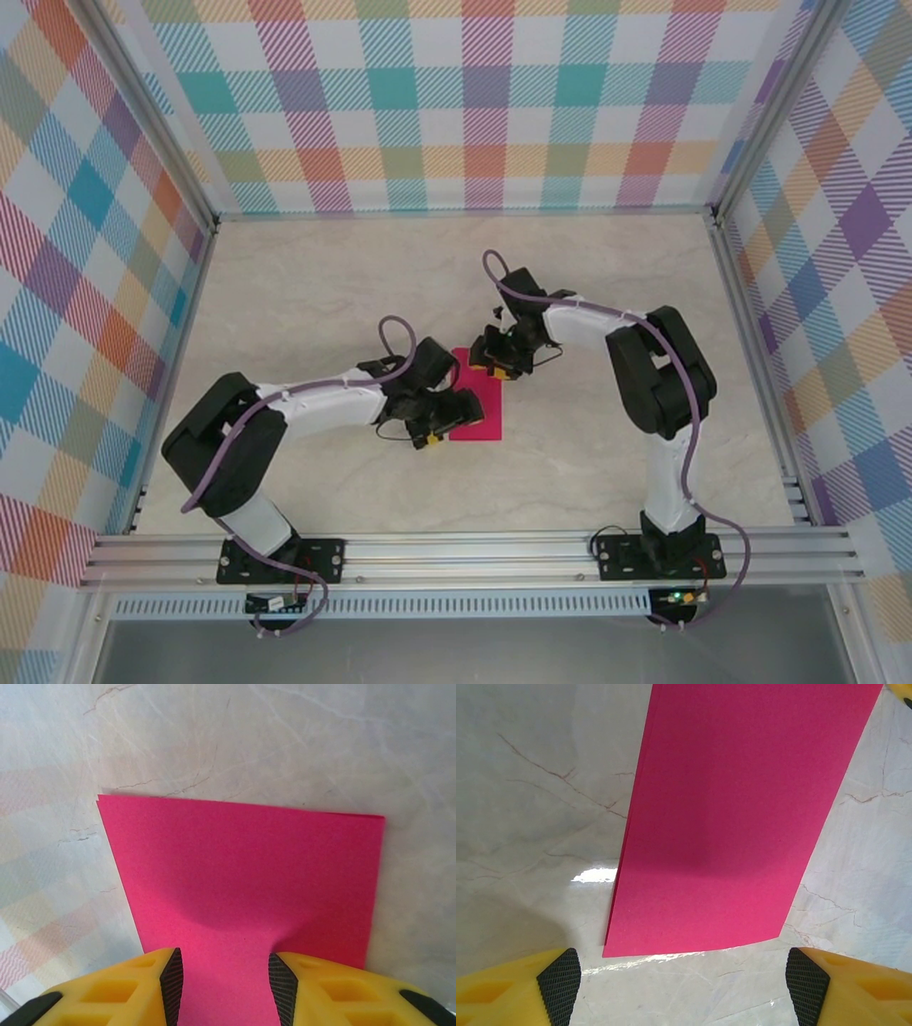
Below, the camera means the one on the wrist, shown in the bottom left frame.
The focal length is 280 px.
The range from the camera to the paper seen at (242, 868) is 8.3 centimetres.
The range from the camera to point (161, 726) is 7.7 centimetres.
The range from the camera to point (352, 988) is 6.9 centimetres.
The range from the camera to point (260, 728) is 6.3 centimetres.
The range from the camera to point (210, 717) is 6.8 centimetres.
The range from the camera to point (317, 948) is 8.0 centimetres.
